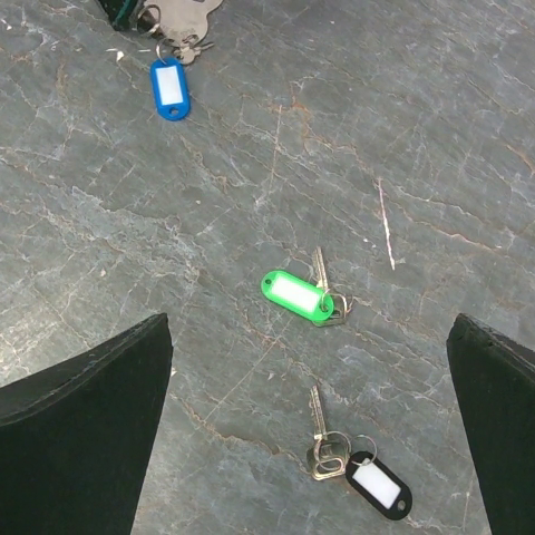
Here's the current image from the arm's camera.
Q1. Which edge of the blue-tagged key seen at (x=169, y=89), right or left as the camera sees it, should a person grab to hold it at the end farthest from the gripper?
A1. left

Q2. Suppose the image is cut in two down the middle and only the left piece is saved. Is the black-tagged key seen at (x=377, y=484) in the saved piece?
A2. no

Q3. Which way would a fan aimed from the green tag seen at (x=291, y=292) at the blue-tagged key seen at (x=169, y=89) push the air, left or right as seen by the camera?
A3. left

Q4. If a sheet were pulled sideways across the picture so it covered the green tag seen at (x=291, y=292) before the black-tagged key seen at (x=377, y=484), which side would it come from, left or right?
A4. left

